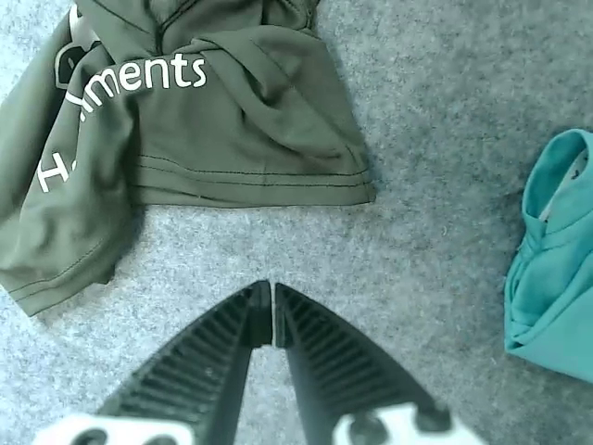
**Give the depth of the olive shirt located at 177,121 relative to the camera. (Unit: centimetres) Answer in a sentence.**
Measured from the camera, the olive shirt located at 177,121 is 21.8 centimetres away.

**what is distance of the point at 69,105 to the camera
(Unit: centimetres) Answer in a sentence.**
The distance from the camera to the point at 69,105 comes out to 22.1 centimetres.

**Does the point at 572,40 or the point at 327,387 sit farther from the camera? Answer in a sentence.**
Comparing the point at 327,387 and the point at 572,40, the more distant object is the point at 572,40.

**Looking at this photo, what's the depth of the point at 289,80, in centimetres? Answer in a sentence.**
The distance from the camera to the point at 289,80 is 21.6 centimetres.

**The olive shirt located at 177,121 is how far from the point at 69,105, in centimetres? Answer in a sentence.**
The estimated distance from the olive shirt located at 177,121 to the point at 69,105 is 5.9 centimetres.

